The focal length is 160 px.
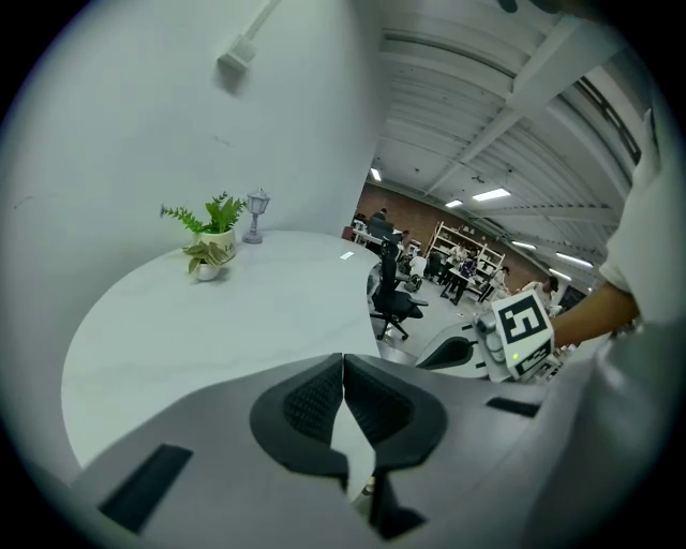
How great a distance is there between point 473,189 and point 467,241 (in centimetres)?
186.7

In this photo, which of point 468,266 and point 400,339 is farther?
point 468,266

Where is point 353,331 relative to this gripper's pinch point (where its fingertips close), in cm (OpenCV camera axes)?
(1.2, 6.2, 20.3)

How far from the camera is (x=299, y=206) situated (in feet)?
2.97

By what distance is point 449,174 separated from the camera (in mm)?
2846

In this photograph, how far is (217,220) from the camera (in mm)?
341

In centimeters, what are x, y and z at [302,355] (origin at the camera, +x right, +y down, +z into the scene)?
(-6.2, 12.5, 22.9)

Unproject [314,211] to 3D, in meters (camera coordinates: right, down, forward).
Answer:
(-0.204, -0.446, 1.101)

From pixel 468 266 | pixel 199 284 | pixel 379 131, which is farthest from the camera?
pixel 468 266

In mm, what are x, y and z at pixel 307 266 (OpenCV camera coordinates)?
(-116, -25, 512)

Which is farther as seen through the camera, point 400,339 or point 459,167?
point 459,167

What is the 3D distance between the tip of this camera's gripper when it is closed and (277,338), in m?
0.18

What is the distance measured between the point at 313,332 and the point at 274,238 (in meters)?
0.51

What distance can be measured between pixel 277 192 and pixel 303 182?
225mm

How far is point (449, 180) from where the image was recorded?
3304 mm

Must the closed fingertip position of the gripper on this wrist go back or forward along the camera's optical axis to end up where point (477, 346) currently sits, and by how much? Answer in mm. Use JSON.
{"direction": "forward", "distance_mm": 68}

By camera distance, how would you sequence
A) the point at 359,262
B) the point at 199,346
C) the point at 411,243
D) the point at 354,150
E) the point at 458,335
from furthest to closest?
the point at 411,243, the point at 354,150, the point at 359,262, the point at 458,335, the point at 199,346

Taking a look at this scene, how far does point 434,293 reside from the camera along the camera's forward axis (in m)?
3.93

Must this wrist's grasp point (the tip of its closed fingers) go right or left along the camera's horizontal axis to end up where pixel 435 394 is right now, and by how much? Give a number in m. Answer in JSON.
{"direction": "right", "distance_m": 0.029}

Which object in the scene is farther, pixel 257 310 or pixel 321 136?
pixel 321 136

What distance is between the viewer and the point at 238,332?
0.723ft

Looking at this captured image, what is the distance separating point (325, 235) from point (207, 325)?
0.85m

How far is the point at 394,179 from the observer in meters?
4.18

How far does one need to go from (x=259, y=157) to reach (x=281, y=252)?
1.270 ft

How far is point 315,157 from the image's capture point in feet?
2.67

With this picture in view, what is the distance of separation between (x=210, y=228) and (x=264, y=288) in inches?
9.16

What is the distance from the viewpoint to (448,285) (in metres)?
3.87
